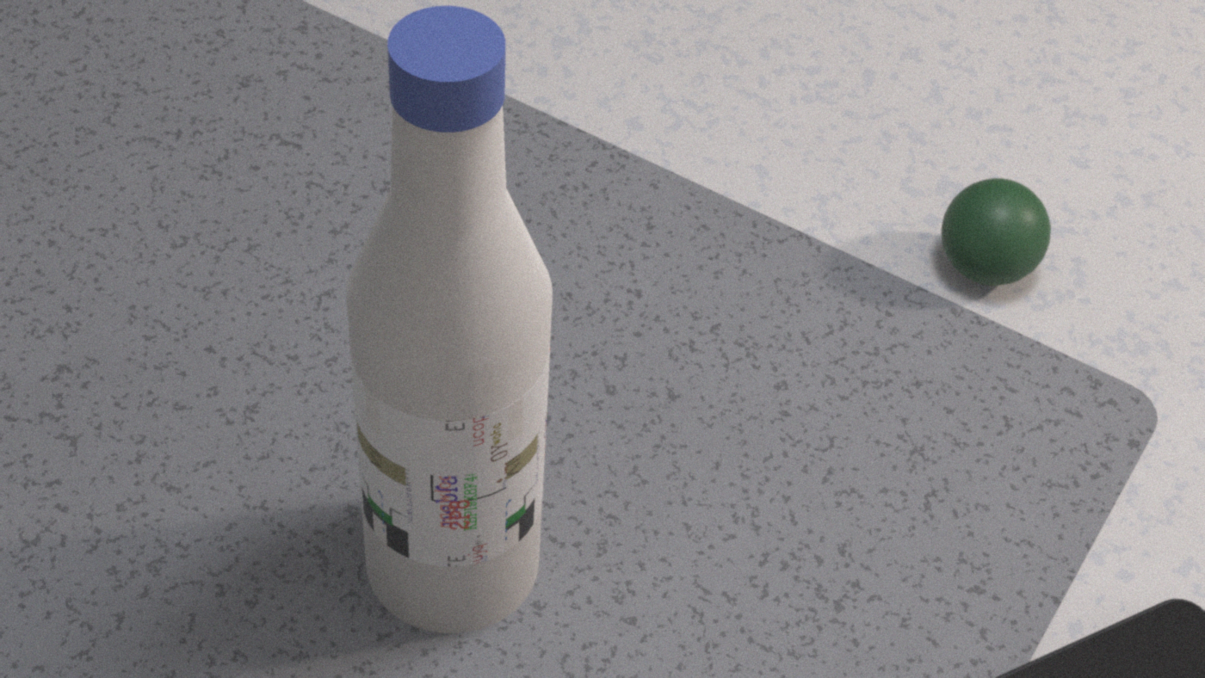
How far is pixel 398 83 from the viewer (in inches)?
18.29

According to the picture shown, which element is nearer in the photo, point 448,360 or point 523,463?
point 448,360

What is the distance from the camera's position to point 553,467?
66.9 centimetres

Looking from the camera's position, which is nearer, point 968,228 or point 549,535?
point 549,535

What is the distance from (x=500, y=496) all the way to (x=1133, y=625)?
0.741ft

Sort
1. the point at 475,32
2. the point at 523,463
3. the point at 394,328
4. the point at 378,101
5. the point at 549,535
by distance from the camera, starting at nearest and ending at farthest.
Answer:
the point at 475,32 → the point at 394,328 → the point at 523,463 → the point at 549,535 → the point at 378,101

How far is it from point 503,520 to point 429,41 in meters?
0.176

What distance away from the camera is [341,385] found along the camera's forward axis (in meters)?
0.689

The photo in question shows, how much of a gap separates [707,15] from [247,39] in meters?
0.209

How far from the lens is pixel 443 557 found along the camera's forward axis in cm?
58.6

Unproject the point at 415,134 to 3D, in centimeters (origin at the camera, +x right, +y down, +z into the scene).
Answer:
(-4.8, -5.3, 47.4)

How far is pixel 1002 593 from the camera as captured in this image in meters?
0.643

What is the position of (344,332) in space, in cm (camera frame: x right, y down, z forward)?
(-9.9, -0.2, 70.6)

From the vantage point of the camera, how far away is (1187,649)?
2.042ft

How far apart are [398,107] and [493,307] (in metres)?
0.069

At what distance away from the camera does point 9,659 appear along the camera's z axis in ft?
1.984

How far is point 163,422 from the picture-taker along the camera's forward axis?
673mm
